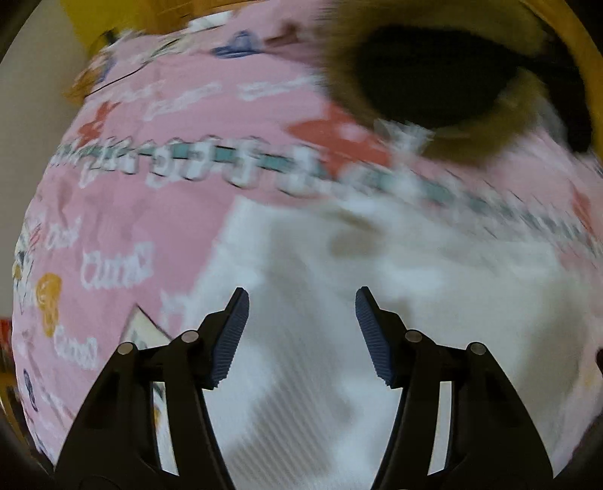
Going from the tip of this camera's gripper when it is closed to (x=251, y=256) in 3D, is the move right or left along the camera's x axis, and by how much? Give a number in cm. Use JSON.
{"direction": "left", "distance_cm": 4.8}

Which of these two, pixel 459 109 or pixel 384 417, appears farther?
pixel 459 109

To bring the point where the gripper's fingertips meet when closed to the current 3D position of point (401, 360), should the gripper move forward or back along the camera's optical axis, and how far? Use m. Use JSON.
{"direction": "back", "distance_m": 0.063}

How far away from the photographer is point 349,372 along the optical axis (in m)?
0.177

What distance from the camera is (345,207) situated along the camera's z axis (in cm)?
22.0

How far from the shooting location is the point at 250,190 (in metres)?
0.242

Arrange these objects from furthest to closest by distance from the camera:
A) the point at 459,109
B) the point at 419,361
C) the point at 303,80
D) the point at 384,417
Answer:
the point at 303,80 > the point at 459,109 > the point at 384,417 > the point at 419,361

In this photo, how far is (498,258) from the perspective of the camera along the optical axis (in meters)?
0.184

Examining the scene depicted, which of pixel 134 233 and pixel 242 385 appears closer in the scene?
pixel 242 385

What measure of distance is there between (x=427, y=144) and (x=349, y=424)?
316mm

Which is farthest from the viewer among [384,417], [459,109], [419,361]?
[459,109]

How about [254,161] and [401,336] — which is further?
[254,161]

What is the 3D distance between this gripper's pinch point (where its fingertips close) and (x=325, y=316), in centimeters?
7.6

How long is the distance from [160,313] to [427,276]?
27.3 centimetres

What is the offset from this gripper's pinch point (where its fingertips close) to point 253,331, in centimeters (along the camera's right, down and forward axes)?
(-4.4, 5.3, 6.4)

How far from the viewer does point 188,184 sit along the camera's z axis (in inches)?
9.76

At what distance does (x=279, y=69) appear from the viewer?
11.97 inches

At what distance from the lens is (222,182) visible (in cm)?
24.6

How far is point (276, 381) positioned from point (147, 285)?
0.561 ft

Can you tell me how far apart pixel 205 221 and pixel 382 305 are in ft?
0.642

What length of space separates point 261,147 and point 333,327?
0.689 feet

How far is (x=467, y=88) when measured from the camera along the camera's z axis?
0.201m

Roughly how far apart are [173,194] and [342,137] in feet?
0.702

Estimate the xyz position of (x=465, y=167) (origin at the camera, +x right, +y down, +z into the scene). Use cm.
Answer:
(21.2, -8.8, 24.0)

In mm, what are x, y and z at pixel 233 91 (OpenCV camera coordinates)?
(-107, -219, 296)

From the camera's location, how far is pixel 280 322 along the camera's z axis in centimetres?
19.5

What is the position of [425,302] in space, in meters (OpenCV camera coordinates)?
(0.114, 0.064, 0.190)
